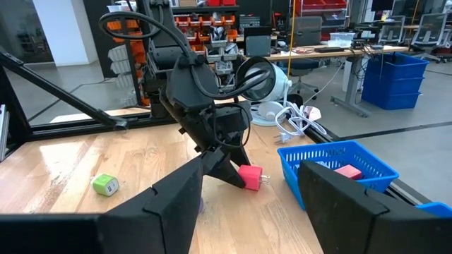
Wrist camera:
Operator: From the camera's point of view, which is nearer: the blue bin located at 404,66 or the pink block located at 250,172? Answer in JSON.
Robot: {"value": "pink block"}
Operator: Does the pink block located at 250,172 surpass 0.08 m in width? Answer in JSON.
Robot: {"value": false}
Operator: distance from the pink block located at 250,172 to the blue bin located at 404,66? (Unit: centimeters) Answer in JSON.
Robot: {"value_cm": 300.3}
